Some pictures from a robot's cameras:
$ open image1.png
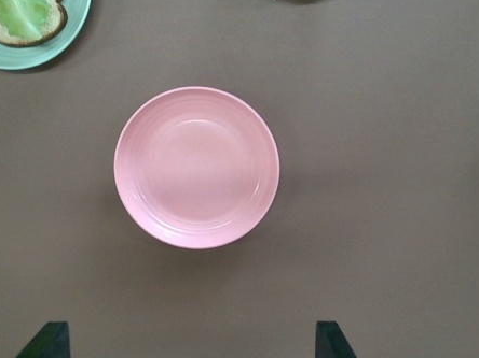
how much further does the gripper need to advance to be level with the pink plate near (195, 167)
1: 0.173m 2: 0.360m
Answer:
2
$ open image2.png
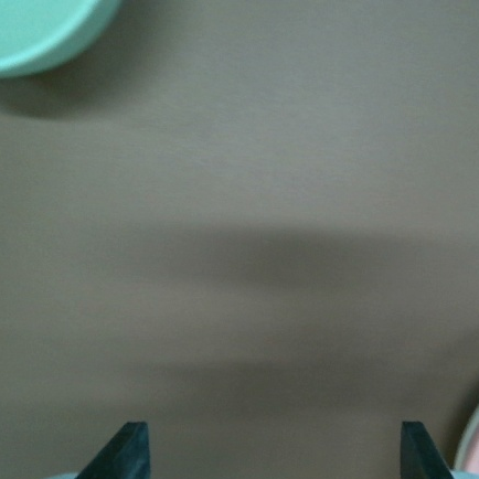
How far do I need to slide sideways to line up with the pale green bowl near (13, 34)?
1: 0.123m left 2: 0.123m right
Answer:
1
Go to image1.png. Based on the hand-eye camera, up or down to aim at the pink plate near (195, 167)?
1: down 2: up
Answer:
2
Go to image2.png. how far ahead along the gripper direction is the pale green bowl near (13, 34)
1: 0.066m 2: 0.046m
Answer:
2
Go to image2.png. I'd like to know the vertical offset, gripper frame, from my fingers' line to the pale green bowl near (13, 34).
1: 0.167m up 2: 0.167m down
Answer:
1
